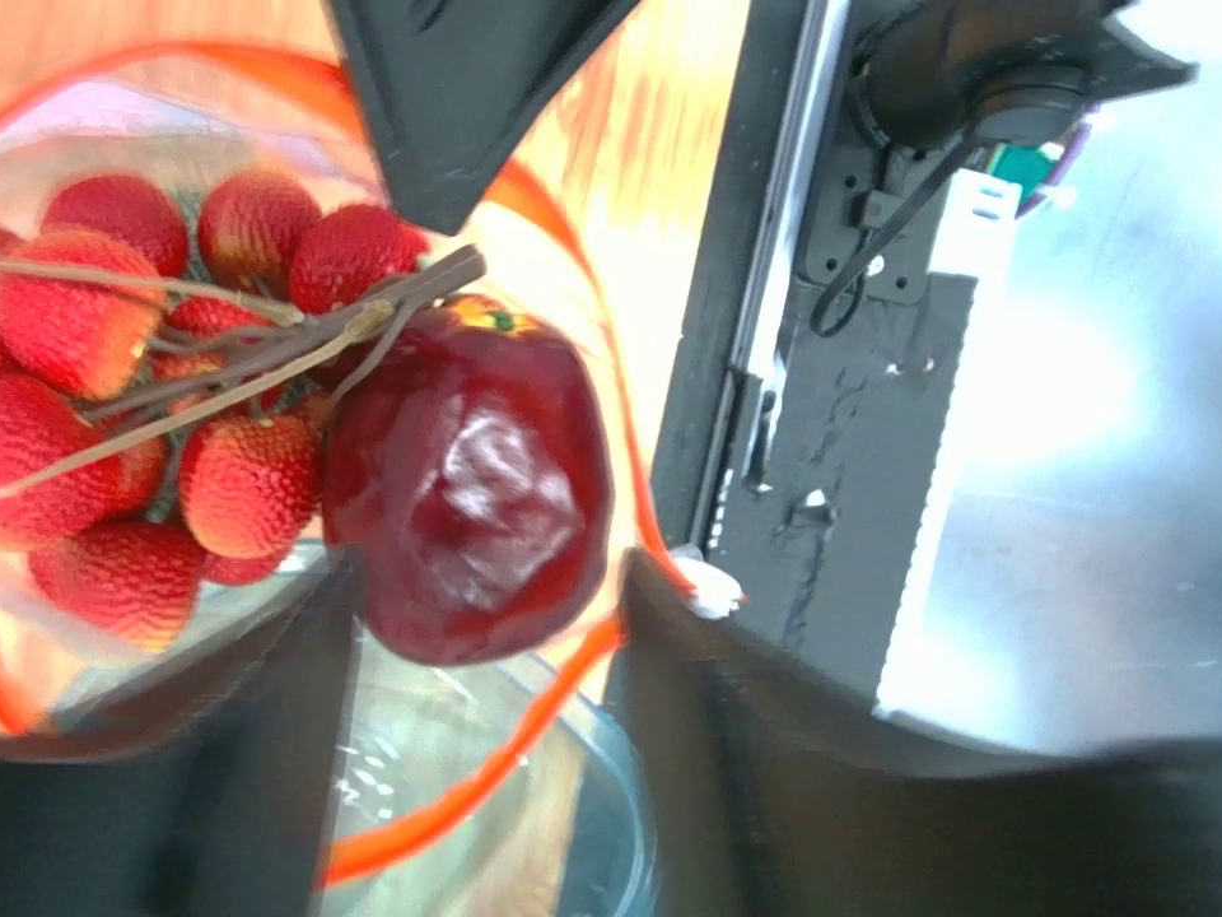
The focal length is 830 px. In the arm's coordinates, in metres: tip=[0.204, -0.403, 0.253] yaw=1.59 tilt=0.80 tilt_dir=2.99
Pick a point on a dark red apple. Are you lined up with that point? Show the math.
Dark red apple: at (474, 487)
Where the gripper would land, going straight down: (490, 568)
Offset right in the image: about -0.004 m
Offset up in the image: about 0.015 m
Image right, in the arm's axes = (cos(yaw), sin(yaw)) = (cos(1.59), sin(1.59)) = (-0.019, 1.000)
Image up, in the arm's axes = (-sin(yaw), cos(yaw)) = (-1.000, -0.019)
Move = offset right * image right + offset up * image up = -0.004 * (-0.019, 1.000) + 0.015 * (-1.000, -0.019) = (-0.015, -0.004) m
New position = tip + move = (0.204, -0.403) + (-0.015, -0.004) = (0.189, -0.407) m
Distance to move = sqrt((-0.015)^2 + (-0.004)^2) = 0.016 m
Lined up (within 0.02 m)? 0.016 < 0.02, so yes
